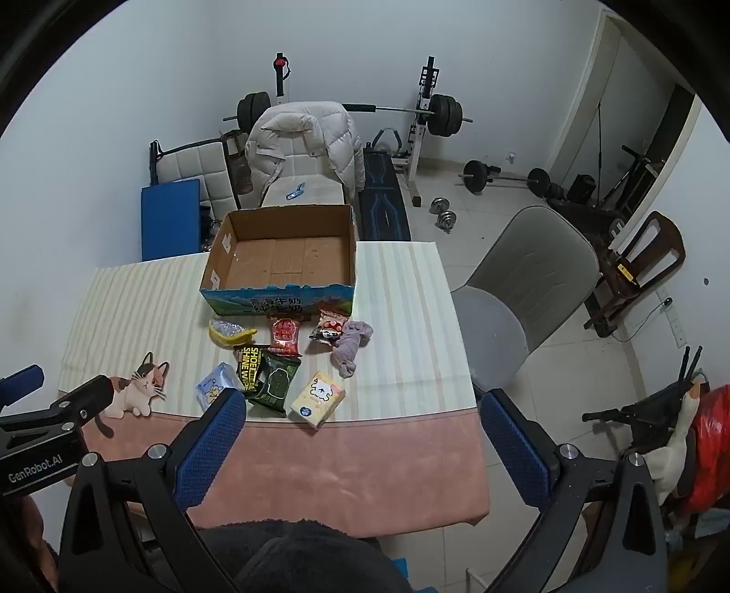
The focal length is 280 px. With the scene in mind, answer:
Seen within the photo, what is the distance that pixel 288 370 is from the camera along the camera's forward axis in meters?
0.540

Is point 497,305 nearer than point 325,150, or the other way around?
point 497,305

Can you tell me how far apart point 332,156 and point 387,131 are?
3.082ft

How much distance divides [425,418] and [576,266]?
27.21 inches

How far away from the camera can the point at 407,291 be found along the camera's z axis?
68.3 cm

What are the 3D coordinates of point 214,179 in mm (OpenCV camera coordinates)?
(-669, -582, 1038)

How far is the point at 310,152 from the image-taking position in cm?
131.3

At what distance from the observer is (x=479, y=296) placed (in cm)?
104.7

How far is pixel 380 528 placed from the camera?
407mm

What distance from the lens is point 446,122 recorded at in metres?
1.474

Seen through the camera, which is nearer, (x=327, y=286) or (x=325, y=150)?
(x=327, y=286)

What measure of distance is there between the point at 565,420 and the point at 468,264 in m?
1.139

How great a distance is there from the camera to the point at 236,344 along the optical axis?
0.569 metres

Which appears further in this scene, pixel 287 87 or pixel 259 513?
pixel 287 87

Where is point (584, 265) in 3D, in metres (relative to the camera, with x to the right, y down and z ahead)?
(0.704, -0.140, 0.685)

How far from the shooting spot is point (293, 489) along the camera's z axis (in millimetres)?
437

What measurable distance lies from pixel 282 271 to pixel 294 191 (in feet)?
2.732

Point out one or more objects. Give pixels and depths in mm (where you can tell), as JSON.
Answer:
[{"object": "cream tissue pack", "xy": [318, 399], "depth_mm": 495}, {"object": "red snack pack", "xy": [284, 335], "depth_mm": 571}, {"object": "grey-purple cloth", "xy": [351, 345], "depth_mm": 563}, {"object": "empty cardboard box", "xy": [349, 246]}, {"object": "blue tissue pack", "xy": [213, 386], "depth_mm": 493}, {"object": "green pack", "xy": [273, 381], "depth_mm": 501}]
